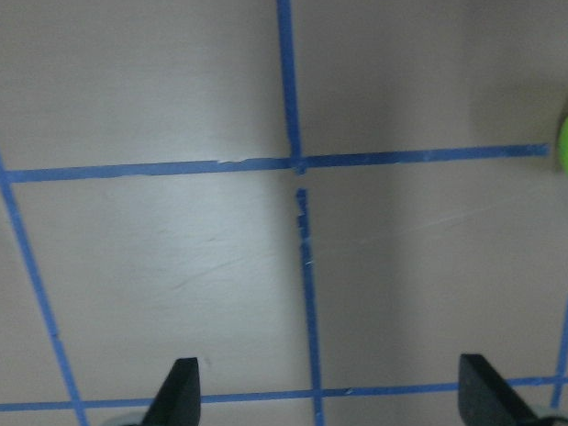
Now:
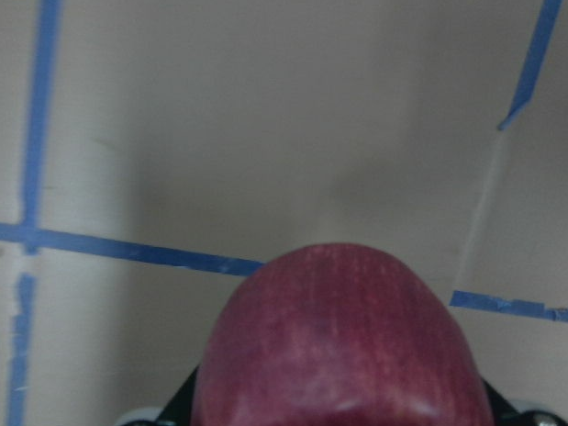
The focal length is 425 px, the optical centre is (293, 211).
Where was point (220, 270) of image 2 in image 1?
[424, 160]
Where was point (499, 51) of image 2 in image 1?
out of view
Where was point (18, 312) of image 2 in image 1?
[300, 214]
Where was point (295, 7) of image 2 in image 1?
out of view
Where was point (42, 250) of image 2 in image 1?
[308, 169]
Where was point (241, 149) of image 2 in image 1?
[427, 68]
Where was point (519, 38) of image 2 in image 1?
out of view
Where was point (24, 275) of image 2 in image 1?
[299, 189]
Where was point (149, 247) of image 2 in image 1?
[374, 151]
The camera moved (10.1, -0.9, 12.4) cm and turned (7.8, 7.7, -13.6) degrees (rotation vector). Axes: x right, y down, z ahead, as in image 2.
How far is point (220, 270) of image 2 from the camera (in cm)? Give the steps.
Same point in image 1: (424, 160)
Lens distortion: small
Without the rotation = (424, 160) rotated by (-7.8, -7.7, 13.6) degrees = (365, 243)
Shift in x = 365 - 220 = 145 px
Pixels from centre = 365 - 293 = 72 px
Depth = (focal length × move right - pixels from centre × move ahead) / shift = (425 × 10.1 - 72 × 12.4) / 145 = (4292.5 - 892.8) / 145 = 3399.7 / 145 = 23.4 cm
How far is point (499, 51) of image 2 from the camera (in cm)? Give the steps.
Same point in image 1: out of view, so can't triangulate
Depth by eye ≈ 22.0 cm
